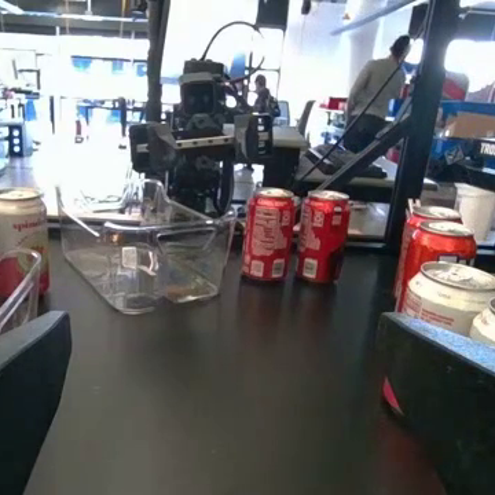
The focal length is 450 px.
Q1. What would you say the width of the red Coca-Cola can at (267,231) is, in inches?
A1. 2.4in.

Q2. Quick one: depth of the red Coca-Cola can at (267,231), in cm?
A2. 56.9cm.

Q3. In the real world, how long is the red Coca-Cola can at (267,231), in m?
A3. 0.119m.

